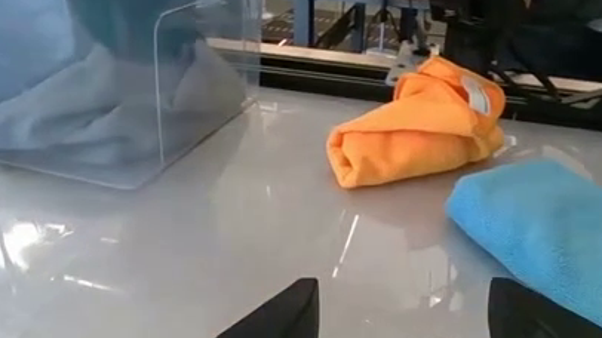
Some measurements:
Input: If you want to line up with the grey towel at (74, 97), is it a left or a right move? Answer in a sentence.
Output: In this image, the grey towel at (74, 97) sits on the gripper's left.
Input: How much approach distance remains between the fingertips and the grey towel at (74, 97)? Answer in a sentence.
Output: To be level with the grey towel at (74, 97), the gripper must still advance 20.9 cm.
